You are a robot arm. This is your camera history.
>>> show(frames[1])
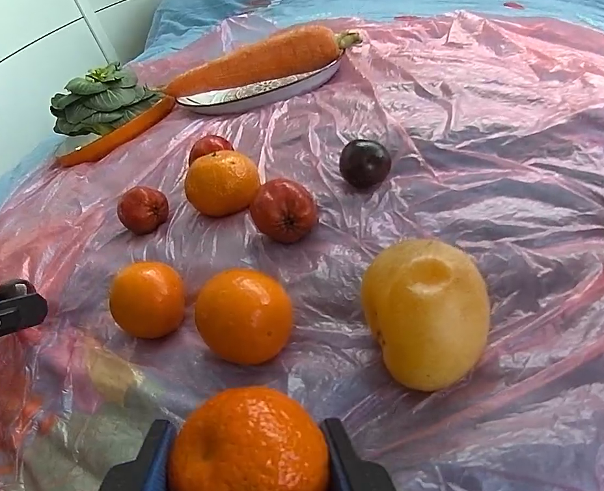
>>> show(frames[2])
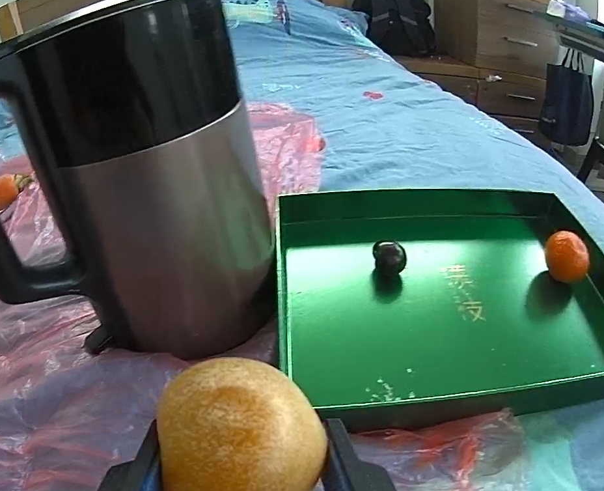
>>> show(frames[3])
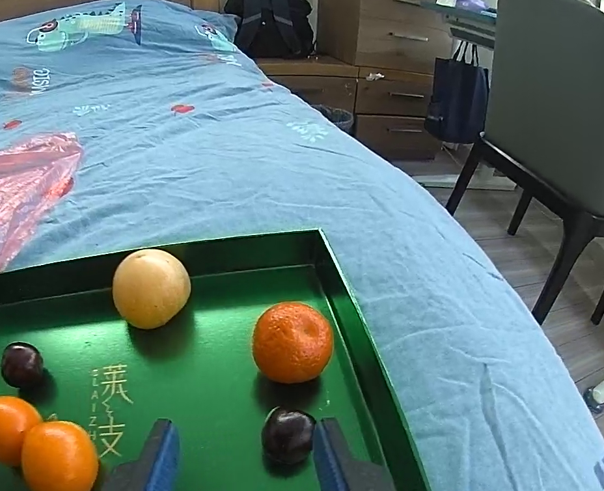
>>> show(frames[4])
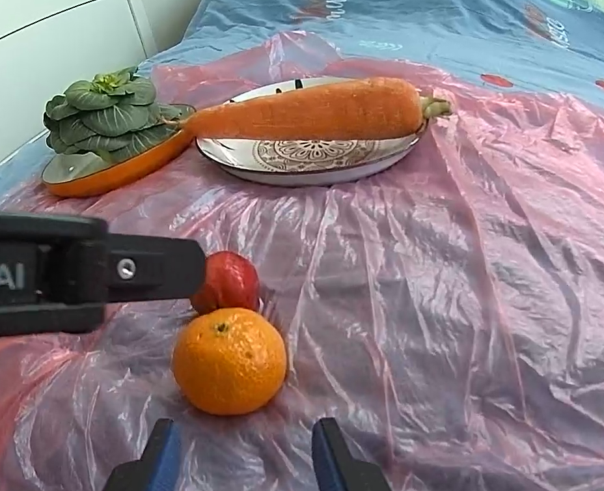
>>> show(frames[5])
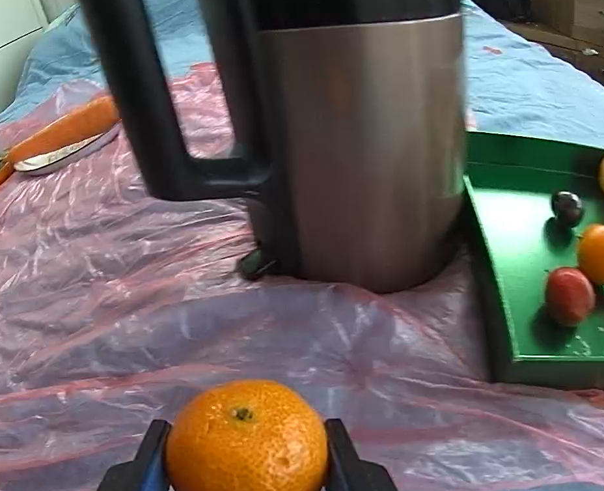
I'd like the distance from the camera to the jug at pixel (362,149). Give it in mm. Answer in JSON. {"result_mm": 185}
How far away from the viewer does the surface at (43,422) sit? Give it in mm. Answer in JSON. {"result_mm": 183}
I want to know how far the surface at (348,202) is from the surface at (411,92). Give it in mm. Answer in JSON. {"result_mm": 66}
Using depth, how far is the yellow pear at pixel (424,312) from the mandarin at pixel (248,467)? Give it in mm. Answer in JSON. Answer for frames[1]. {"result_mm": 69}
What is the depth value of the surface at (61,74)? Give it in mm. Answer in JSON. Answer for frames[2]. {"result_mm": 153}
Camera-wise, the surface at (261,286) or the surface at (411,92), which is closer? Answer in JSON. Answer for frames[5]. {"result": "surface at (411,92)"}
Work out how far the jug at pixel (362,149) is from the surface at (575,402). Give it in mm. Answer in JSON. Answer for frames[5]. {"result_mm": 163}
